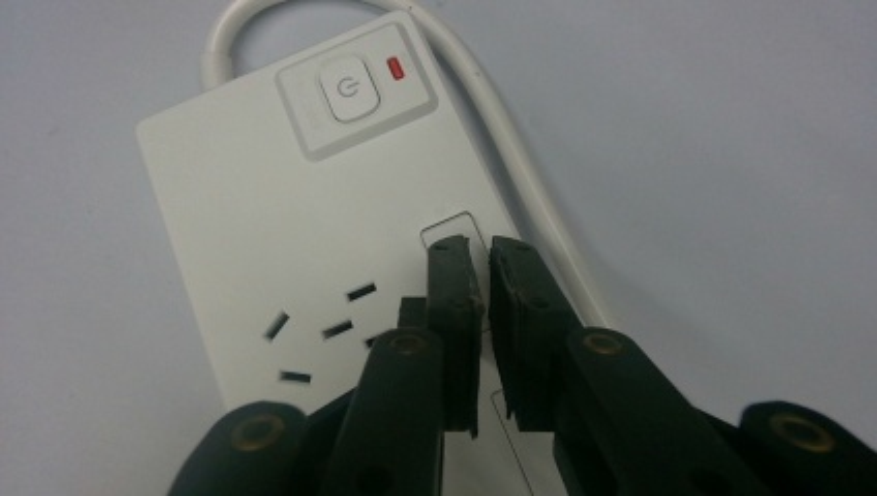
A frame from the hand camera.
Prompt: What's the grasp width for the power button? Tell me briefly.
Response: 1.3cm, roughly.

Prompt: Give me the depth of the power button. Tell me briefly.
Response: 12.0cm.

